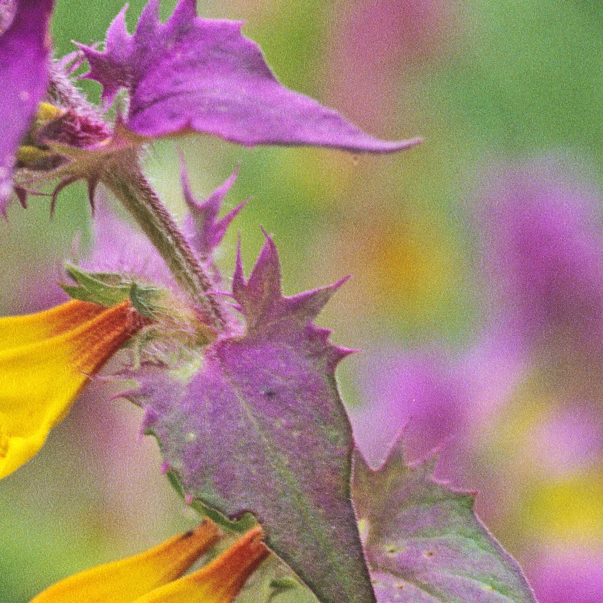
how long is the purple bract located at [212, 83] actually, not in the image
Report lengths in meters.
0.019

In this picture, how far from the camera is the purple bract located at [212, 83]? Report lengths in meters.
0.142

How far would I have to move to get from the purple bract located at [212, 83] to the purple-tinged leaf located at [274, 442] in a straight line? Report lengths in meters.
0.020

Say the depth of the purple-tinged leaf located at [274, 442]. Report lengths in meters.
0.143

